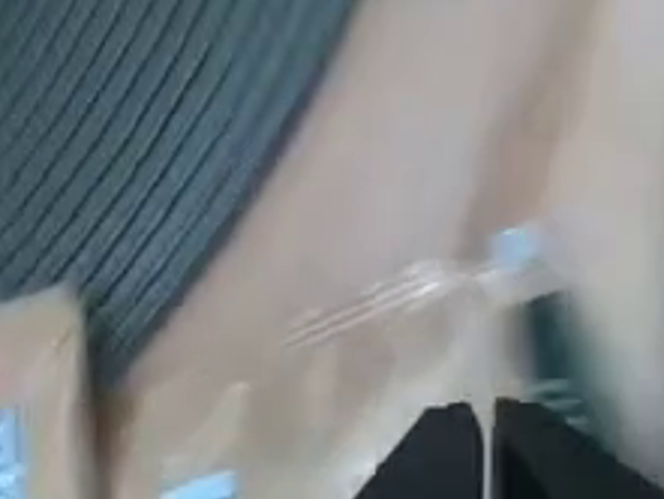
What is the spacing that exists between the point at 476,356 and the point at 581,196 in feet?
0.089

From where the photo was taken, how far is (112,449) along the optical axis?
157 millimetres

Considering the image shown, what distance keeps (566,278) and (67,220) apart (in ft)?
0.289

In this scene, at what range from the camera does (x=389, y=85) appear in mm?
154

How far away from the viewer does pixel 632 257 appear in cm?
13.1

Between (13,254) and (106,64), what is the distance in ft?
0.126

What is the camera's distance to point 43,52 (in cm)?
18.9

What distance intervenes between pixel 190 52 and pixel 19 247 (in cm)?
4.6

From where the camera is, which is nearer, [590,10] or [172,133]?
[590,10]

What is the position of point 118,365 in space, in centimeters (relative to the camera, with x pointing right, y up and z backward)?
(-3.5, -1.9, -16.1)

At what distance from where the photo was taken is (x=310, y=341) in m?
0.148

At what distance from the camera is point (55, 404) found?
0.515 feet

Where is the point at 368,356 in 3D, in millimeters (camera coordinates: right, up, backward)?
(6, -16, -144)

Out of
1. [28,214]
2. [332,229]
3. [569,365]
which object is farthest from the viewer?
[28,214]

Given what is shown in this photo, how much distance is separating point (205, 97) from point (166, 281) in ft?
0.105

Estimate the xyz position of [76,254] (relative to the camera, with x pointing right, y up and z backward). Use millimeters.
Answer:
(-44, -1, -170)

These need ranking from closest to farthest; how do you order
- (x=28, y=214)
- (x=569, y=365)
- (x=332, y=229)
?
(x=569, y=365)
(x=332, y=229)
(x=28, y=214)

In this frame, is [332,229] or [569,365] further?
[332,229]

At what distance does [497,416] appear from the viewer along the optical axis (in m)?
0.101

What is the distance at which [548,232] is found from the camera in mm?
137

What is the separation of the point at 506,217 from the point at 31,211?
8.7 centimetres

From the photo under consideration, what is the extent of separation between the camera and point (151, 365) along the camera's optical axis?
0.158 meters
